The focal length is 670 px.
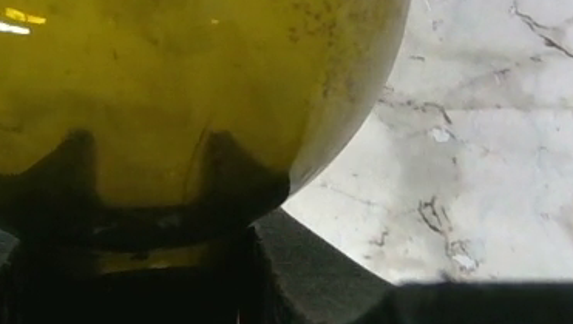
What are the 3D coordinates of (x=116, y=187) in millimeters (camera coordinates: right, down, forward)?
(-20, 3, 78)

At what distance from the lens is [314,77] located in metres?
0.08

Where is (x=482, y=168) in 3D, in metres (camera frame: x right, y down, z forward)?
(0.063, 0.001, 0.235)

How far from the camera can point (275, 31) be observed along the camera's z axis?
3.01 inches

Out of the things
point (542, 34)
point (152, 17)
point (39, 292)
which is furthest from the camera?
point (542, 34)

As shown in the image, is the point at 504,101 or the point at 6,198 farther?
the point at 504,101

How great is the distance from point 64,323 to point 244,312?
0.03 metres

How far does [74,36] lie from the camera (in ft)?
0.22

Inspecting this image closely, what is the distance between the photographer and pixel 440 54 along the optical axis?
0.23 m

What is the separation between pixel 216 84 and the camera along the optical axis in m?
0.07

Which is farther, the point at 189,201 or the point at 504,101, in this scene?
the point at 504,101

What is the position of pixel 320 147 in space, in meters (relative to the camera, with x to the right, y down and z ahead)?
(0.004, -0.002, 0.092)

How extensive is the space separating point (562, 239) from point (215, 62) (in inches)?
7.56

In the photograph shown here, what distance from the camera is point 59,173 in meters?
0.08

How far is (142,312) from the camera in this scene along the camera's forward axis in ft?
0.32

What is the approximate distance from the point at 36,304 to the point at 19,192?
2.6 centimetres

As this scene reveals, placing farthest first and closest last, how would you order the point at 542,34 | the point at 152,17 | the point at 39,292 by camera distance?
the point at 542,34, the point at 39,292, the point at 152,17

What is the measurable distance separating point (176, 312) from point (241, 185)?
2.6 centimetres

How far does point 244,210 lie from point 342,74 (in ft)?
0.07

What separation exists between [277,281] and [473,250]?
0.573 ft

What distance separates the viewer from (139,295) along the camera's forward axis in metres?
0.10

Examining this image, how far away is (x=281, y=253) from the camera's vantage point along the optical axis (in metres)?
0.09
